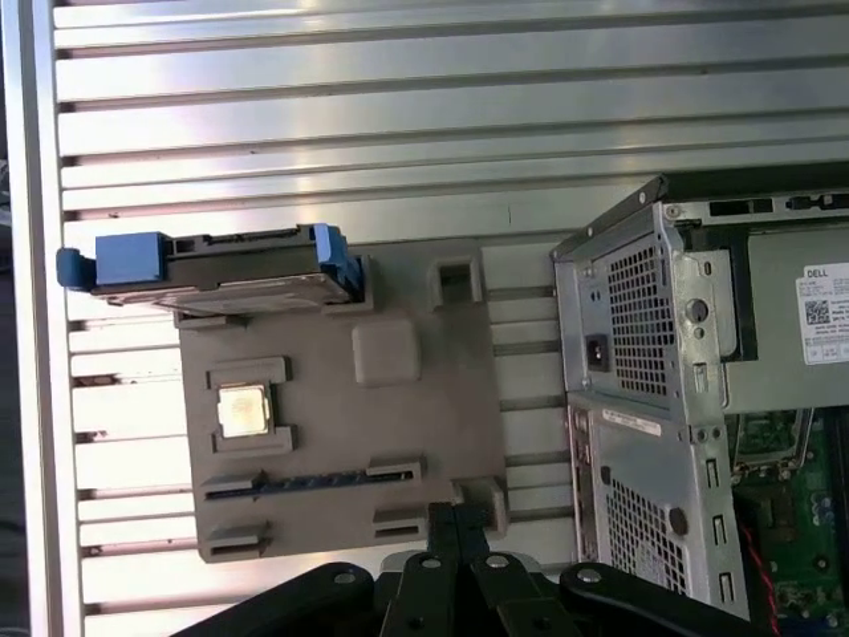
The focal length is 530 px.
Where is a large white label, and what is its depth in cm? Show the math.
Location: (824, 284)
Opposite edges: (822, 266), (822, 362)
Size in pixels = 362 - 266 = 96 px
Actual size ≈ 4.2 cm
Distance = focal length × actual size / size in pixels = 530 × 4.2 / 96 = 23.2 cm
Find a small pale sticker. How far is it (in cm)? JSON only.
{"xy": [644, 425], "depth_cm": 24.6}
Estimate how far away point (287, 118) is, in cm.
38.2
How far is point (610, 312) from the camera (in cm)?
31.5
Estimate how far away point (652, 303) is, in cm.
25.4
